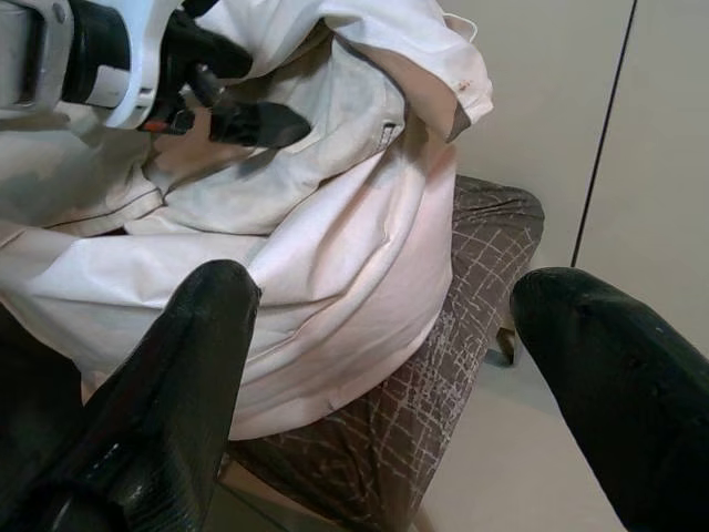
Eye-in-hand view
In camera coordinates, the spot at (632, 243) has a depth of 53.0 centimeters.
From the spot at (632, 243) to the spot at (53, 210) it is 58.8 centimeters.
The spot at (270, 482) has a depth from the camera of 43.5 centimeters.
